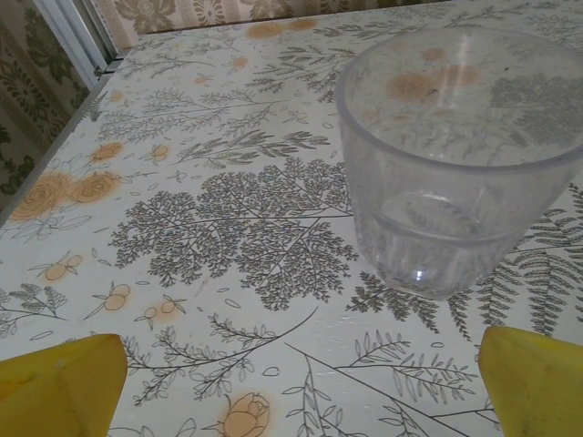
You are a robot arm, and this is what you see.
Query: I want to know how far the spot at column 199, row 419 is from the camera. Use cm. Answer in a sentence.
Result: In this image, the depth of the spot at column 199, row 419 is roughly 14.3 centimetres.
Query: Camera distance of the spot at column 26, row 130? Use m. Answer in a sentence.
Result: From where the picture was taken, the spot at column 26, row 130 is about 0.342 metres away.
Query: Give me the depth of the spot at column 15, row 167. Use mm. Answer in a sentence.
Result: The spot at column 15, row 167 has a depth from the camera of 327 millimetres.
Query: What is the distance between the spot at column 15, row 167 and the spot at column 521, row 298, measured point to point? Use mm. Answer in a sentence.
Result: The distance from the spot at column 15, row 167 to the spot at column 521, row 298 is 408 millimetres.
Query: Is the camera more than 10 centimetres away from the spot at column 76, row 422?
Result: No
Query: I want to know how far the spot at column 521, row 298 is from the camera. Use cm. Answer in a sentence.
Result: The distance between the lens and the spot at column 521, row 298 is 15.8 centimetres.
